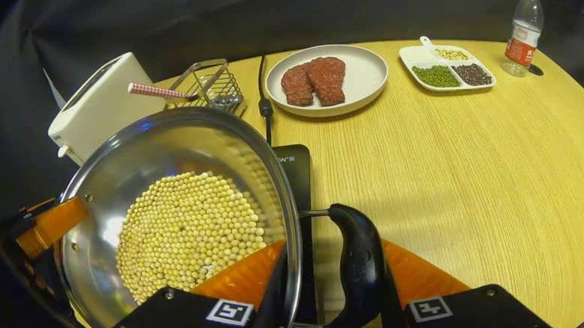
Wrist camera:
So is the plate near (362, 83) further from the camera than 500 mm, would you say?
(1) Yes
(2) No
Answer: (2)
So is the spot at pixel (254, 211) further from the camera than 80 mm, would you say?
(1) No
(2) Yes
Answer: (2)
So is the pot near (144, 169) further from the camera than 120 mm, would you say?
(1) Yes
(2) No
Answer: (1)
